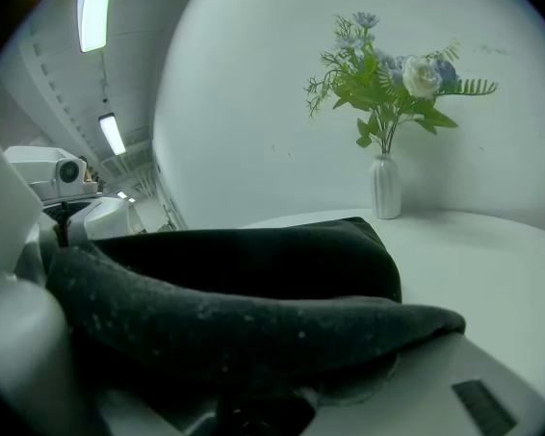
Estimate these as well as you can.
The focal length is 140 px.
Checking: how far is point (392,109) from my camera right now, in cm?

12.8

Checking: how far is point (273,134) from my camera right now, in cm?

41.9

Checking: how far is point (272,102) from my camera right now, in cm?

36.8

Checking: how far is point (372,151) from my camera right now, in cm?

25.5

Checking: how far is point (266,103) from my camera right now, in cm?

38.6

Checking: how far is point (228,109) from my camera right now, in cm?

50.3

